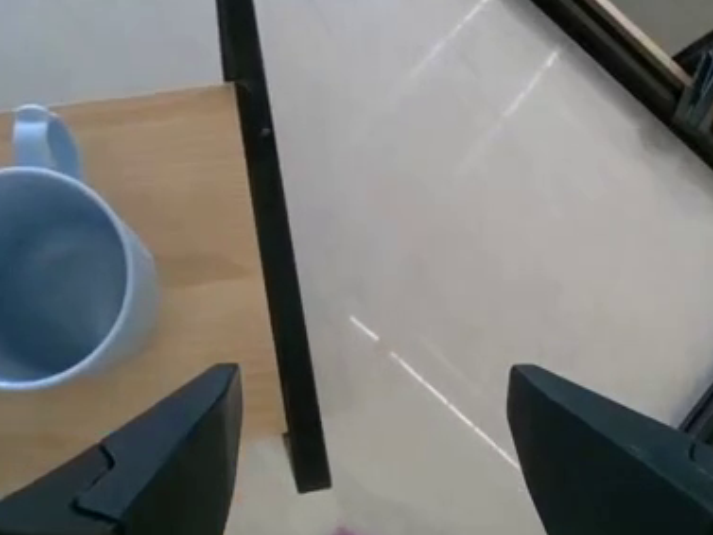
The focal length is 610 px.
Input: Looking at this photo, what's the depth of the surface at <324, 309>?
Output: ~39.4 centimeters
Input: Looking at this photo, what's the depth of the surface at <156, 138>?
Output: ~34.3 centimeters
Input: Looking at this photo, what's the depth of the blue mug @ <16, 307>?
Output: ~30.5 centimeters
Input: Looking at this photo, what's the depth of the surface at <320, 78>?
Output: ~41.7 centimeters
